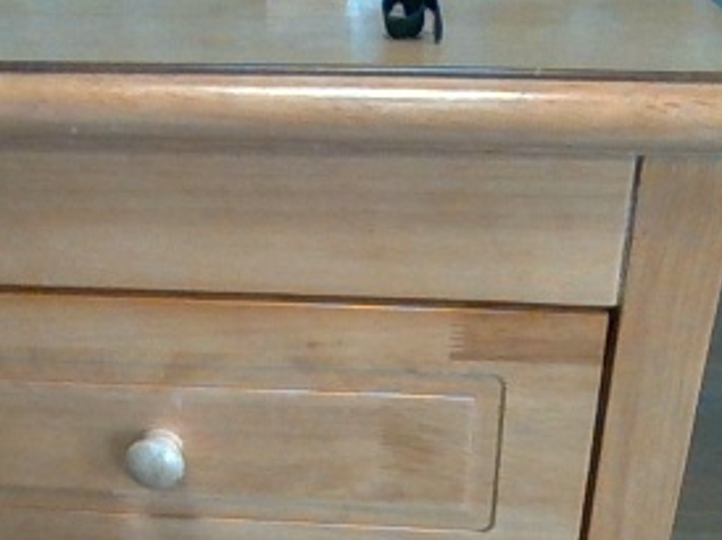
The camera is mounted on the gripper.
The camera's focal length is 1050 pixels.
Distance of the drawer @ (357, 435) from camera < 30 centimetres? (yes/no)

No

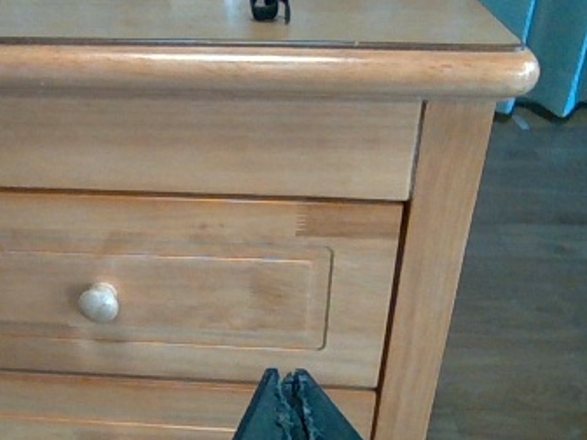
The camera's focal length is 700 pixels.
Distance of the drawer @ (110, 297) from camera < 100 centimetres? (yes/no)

Yes

